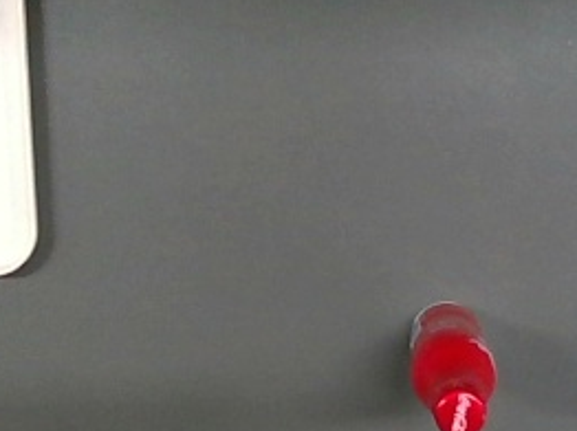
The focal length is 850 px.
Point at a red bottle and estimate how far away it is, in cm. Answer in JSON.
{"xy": [450, 370], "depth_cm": 47.4}
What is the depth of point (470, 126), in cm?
60.9
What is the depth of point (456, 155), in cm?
61.2
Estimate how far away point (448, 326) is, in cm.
55.7
